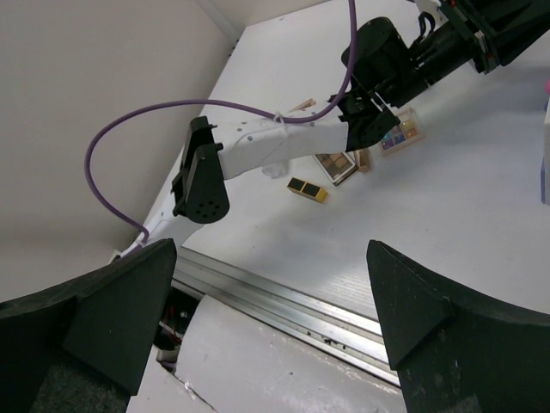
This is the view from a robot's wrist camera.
Pixel 181,283 lies at roughly 70 centimetres from the camera.
From the camera, pixel 172,151 is more distant than pixel 525,312 by 91 centimetres.
In this image, the depth of pixel 378,67 is roughly 41 centimetres.
Looking through the camera, pixel 328,288 is about 51 centimetres away.
In camera coordinates, pixel 125,243 has a depth of 91 centimetres.
In camera coordinates, pixel 430,70 has a depth of 43 centimetres.
In the real scene, pixel 181,283 and pixel 125,243 are separated by 31 centimetres, point to point.
